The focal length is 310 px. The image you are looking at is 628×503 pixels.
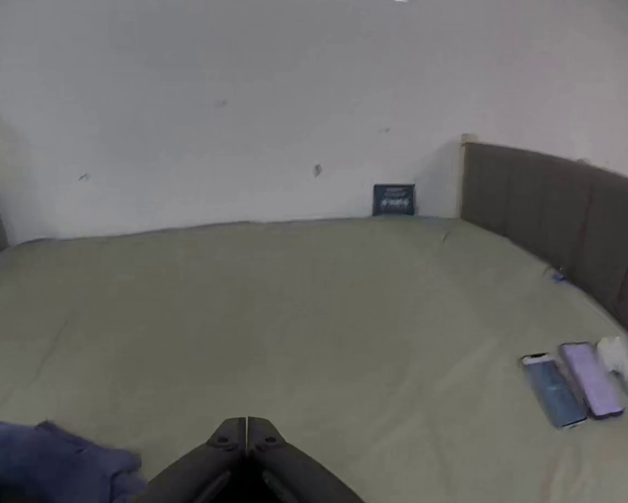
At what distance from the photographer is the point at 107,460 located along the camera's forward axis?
0.761 feet

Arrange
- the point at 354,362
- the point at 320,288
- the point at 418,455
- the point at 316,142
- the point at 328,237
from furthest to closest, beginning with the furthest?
the point at 316,142, the point at 328,237, the point at 320,288, the point at 354,362, the point at 418,455

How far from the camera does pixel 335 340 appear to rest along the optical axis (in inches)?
18.93

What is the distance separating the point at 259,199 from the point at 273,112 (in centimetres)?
33.7

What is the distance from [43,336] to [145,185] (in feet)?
2.687

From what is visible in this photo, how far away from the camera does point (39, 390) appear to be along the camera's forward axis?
30.9cm

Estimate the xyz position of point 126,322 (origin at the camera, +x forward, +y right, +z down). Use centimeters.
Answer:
(50.0, -34.7, 13.0)

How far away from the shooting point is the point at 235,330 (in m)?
0.500

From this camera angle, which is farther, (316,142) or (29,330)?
(316,142)

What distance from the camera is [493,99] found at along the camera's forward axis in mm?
1115

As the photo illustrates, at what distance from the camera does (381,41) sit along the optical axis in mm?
1016

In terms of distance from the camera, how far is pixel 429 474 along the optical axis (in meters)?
0.265

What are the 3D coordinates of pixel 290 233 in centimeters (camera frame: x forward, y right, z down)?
(99.2, -7.4, -5.6)

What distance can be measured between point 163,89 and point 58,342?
975 millimetres

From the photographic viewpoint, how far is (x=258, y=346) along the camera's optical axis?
1.514 ft

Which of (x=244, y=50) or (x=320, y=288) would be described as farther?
(x=244, y=50)

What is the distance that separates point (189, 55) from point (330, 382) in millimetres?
1163

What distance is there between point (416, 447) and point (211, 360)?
30.7cm

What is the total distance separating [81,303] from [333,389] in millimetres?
575

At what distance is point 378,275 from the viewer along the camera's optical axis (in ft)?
2.271

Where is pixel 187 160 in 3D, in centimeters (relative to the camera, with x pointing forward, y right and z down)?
(109.7, -46.7, -36.0)

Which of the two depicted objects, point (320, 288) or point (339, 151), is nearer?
point (320, 288)

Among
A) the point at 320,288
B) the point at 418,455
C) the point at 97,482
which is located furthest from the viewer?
the point at 320,288
